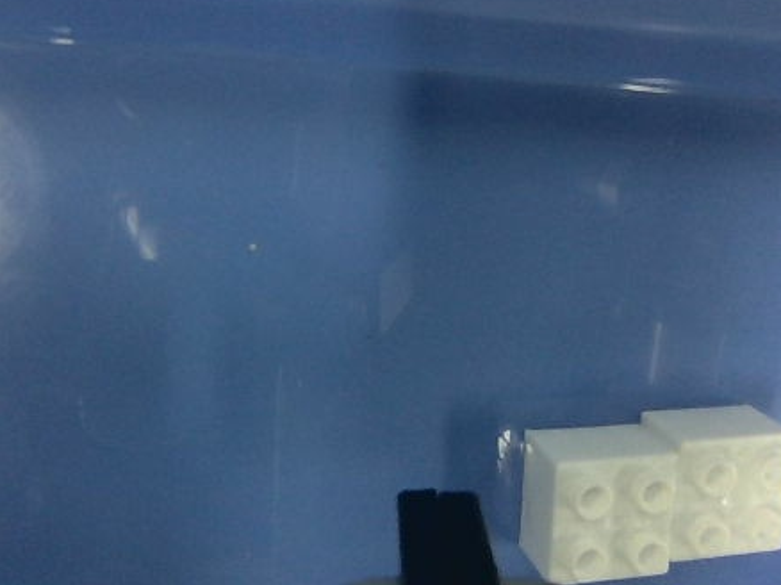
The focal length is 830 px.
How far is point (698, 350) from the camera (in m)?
0.21
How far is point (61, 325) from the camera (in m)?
0.18
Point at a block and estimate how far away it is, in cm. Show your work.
Pixel: (600, 486)
Edges: (599, 427), (599, 580)
Span in pixels = 580 - 427 = 153 px
Real span: about 3.6 cm
Depth = focal length * real span / span in pixels = 830 * 3.6 / 153 = 19.5 cm
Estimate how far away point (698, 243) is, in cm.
20.8
